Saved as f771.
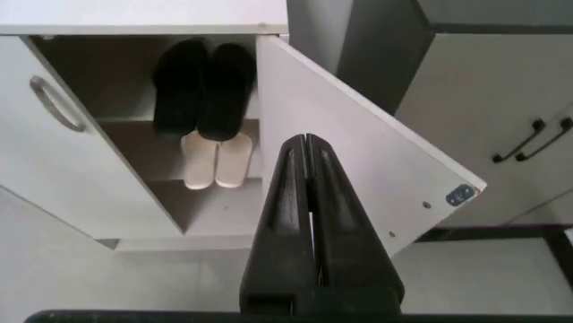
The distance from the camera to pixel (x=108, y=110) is 21 inches.
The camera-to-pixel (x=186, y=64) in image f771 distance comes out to 21 inches.
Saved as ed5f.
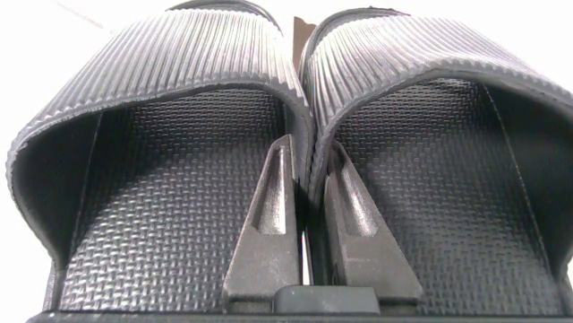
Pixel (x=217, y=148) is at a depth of 7 inches.
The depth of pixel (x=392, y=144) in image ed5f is 6 inches.
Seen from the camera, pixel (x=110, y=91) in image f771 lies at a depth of 22 inches.
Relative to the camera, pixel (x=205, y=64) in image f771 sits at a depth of 22 inches.
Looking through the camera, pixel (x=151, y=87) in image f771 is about 22 inches away.
